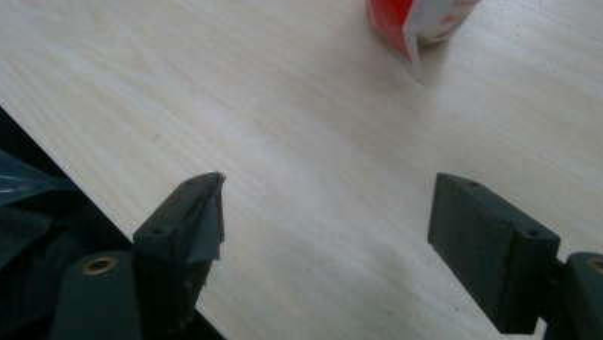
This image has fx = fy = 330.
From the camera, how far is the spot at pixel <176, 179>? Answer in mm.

Around 146 mm

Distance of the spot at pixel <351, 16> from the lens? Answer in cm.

Around 19.4 cm

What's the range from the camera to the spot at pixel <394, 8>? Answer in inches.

Around 5.6 in

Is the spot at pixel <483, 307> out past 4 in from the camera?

No

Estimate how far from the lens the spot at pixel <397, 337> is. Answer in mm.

Around 116 mm

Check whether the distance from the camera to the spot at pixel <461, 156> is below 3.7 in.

No

